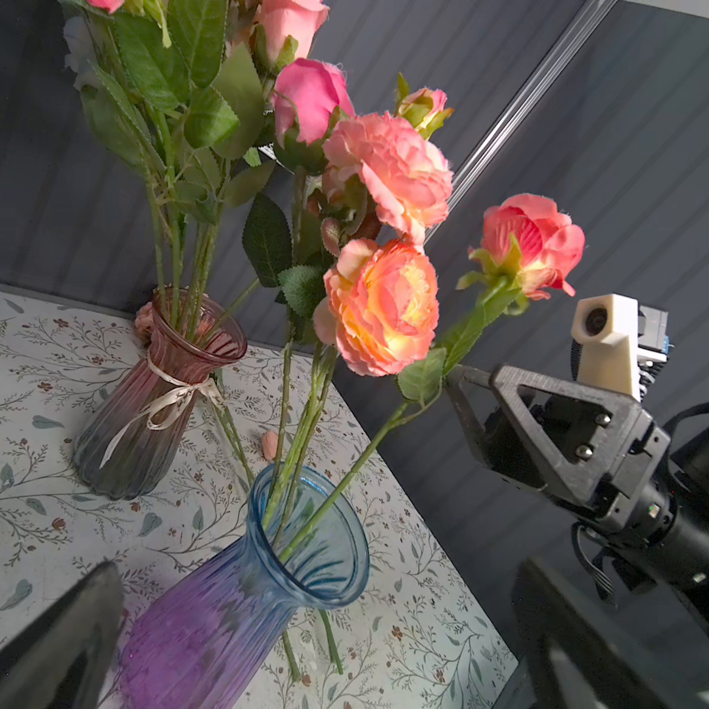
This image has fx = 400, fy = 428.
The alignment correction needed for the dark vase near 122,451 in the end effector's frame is 19 cm to the left and 18 cm down.
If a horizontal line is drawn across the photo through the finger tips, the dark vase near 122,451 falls above it.
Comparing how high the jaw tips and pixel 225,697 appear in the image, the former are higher.
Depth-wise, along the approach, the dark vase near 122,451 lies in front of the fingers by 26 cm.
